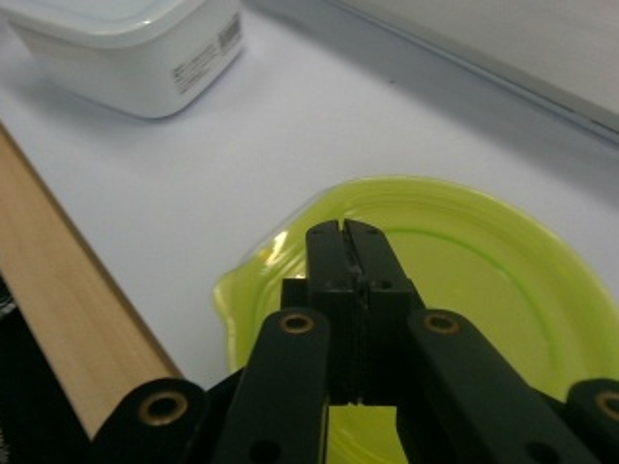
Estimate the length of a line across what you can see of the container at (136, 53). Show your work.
Physical size ≈ 12.2 cm
Opposite edges: (35, 58), (233, 58)
Size in the image = 233 - 35 = 198 px
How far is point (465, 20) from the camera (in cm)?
27.1
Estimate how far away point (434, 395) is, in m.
0.060
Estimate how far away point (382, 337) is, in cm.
7.9
